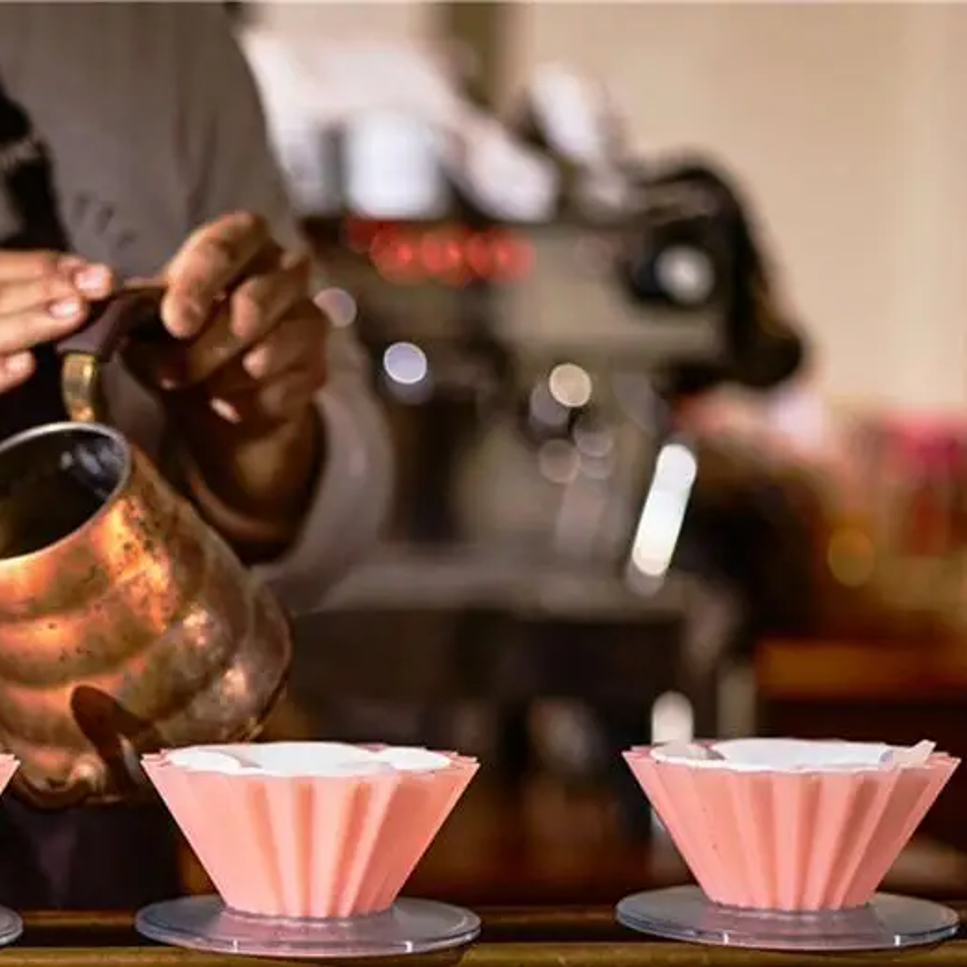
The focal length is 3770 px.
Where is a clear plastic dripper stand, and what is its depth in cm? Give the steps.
Pixel: (786, 925)
Opposite edges: (616, 918), (953, 932)
Apparent size = √((953 − 616)² + (932 − 918)²) = 337 px
Actual size ≈ 12.3 cm
Depth = focal length × actual size ÷ apparent size = 3770 × 12.3 ÷ 337 = 137.6 cm
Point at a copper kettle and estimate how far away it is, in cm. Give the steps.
Pixel: (93, 601)
Opposite edges: (63, 342), (119, 797)
Apparent size = √((119 − 63)² + (797 − 342)²) = 458 px
Actual size ≈ 18.0 cm
Depth = focal length × actual size ÷ apparent size = 3770 × 18.0 ÷ 458 = 148.2 cm
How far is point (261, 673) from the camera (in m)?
1.503
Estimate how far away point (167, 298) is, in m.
1.536
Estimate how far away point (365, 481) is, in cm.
178.0
